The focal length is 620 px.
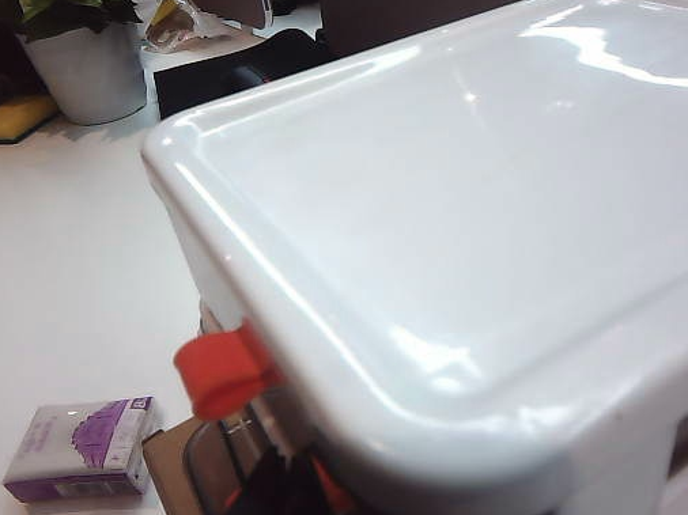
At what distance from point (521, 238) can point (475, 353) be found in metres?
0.03

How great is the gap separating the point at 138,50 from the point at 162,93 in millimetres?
70

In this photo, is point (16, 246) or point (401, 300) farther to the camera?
point (16, 246)

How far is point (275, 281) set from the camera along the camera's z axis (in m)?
0.10

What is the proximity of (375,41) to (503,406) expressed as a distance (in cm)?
79.9

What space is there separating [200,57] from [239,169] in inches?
40.27

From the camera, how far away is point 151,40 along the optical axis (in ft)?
3.81

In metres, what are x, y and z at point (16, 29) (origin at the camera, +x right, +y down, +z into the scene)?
(-0.404, -0.282, 0.760)

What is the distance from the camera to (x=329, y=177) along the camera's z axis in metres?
0.12

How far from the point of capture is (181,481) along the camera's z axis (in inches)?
10.09

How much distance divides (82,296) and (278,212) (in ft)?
1.55

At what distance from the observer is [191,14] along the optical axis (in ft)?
3.72

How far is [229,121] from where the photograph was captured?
5.83 inches

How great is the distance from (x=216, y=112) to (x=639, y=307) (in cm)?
10.7

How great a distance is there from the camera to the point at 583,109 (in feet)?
0.44

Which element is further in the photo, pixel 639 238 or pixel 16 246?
pixel 16 246

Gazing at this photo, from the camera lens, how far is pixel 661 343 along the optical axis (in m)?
0.08

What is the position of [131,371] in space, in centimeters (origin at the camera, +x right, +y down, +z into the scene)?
(-15.3, 8.2, 45.1)

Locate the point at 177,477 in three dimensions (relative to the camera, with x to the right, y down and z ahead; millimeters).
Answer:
(-68, 90, 258)

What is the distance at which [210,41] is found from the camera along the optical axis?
1.14m

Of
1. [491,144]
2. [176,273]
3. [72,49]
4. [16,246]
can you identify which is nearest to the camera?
[491,144]

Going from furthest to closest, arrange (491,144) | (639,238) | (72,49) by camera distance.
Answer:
1. (72,49)
2. (491,144)
3. (639,238)

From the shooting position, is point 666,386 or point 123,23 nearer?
point 666,386
